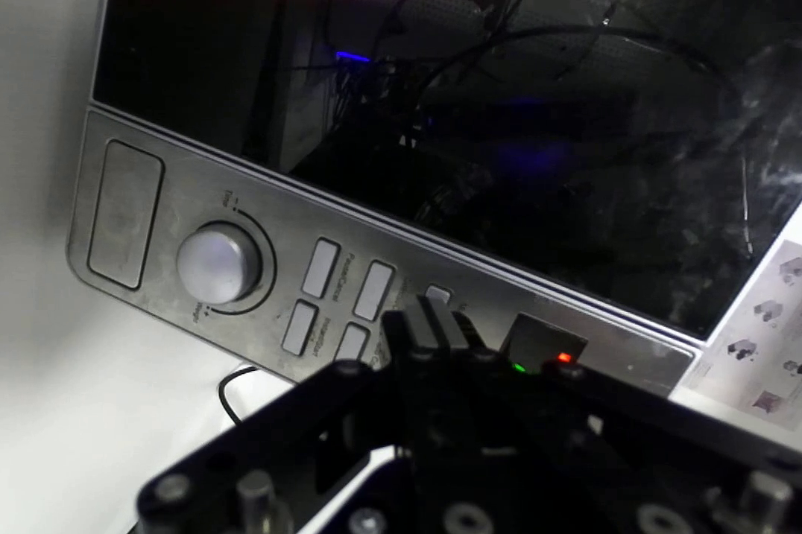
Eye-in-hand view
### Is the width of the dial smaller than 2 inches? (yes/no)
Yes.

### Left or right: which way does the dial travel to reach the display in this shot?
Right.

